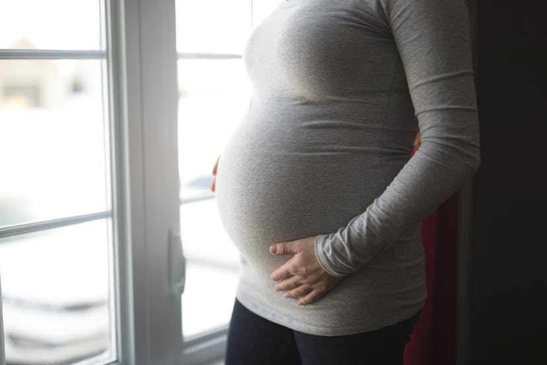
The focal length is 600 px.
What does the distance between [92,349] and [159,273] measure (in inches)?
9.4

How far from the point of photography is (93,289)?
1426 millimetres

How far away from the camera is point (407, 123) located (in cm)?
98

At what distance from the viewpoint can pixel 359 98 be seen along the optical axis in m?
0.94

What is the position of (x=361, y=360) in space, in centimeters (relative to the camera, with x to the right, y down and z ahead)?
(14, 29, 98)

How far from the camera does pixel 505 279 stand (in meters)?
0.26

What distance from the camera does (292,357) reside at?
1130 millimetres

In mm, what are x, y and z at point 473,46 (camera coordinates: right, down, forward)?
(84, -57, 251)

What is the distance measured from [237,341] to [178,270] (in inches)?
16.7

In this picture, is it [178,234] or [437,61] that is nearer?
[437,61]

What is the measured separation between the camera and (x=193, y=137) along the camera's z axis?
1.57 metres

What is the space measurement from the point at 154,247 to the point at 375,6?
2.80 feet

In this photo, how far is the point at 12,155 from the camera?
1229 mm

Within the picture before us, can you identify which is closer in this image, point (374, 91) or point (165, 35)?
point (374, 91)

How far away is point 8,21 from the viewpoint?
3.90 feet

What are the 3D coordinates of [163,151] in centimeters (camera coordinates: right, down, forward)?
(-27, -8, 146)

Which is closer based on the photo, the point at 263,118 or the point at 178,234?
the point at 263,118

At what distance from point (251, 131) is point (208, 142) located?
0.58 metres

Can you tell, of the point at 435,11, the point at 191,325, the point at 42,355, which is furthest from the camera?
the point at 191,325

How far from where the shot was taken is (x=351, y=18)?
0.91m

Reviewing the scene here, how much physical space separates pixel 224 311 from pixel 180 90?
2.20ft

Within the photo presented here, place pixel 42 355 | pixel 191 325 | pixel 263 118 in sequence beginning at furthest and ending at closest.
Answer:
pixel 191 325, pixel 42 355, pixel 263 118

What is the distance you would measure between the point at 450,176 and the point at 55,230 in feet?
2.89
